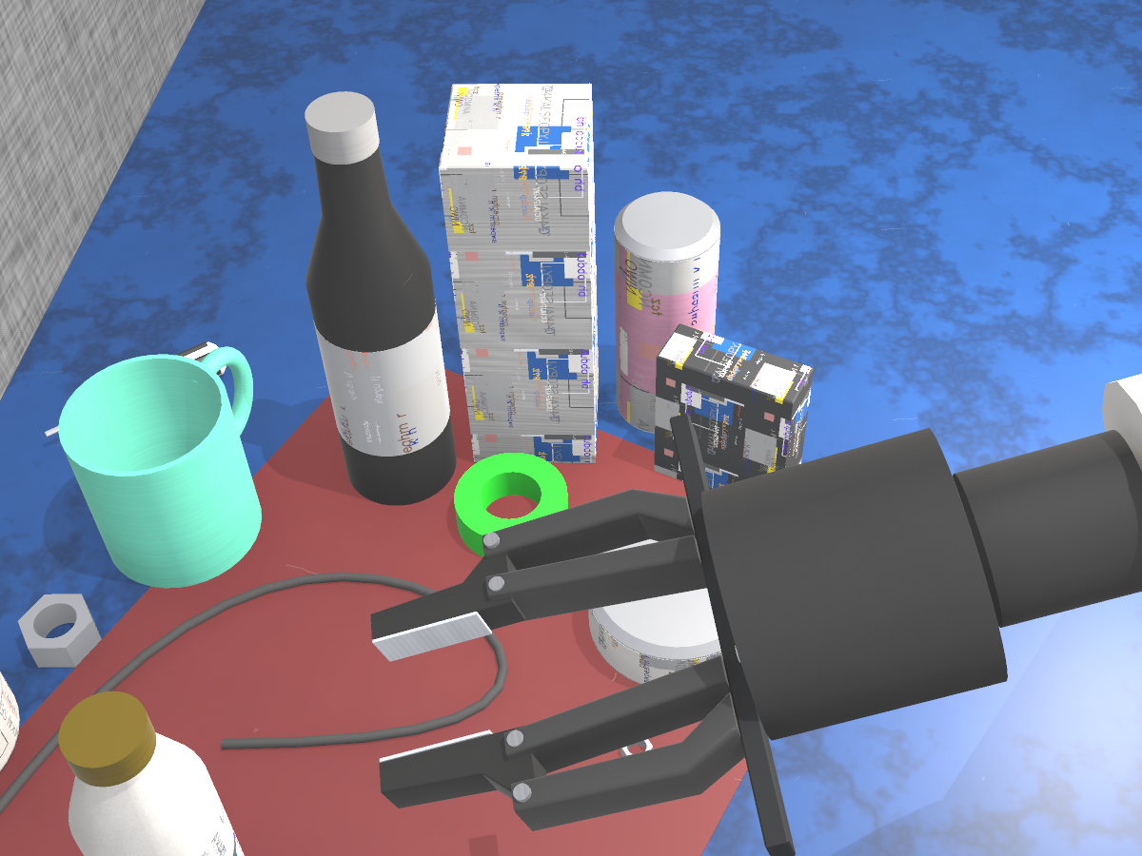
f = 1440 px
what is distance of the can at pixel column 659, row 289 to the camera
Answer in meters. No need to be exact. -> 0.72 m.
Which is farther away in this picture, point column 249, row 304 or point column 727, row 400? -> Point column 249, row 304.
Which is more close to camera, point column 1107, row 100 or the box at pixel column 524, row 265? -> The box at pixel column 524, row 265.
Of point column 716, row 353 and point column 739, row 525, which sits deeper in the scene? -> Point column 716, row 353.
